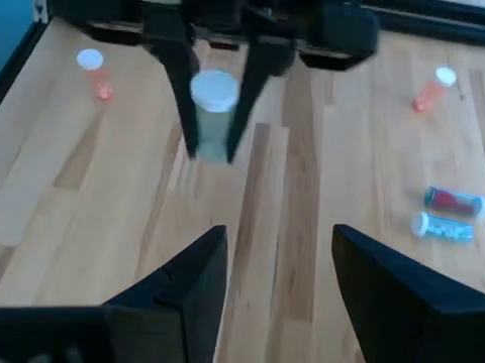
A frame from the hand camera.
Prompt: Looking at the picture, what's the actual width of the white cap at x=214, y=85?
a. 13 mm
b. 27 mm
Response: b

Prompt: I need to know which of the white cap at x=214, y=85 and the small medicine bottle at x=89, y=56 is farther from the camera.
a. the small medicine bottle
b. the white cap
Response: a

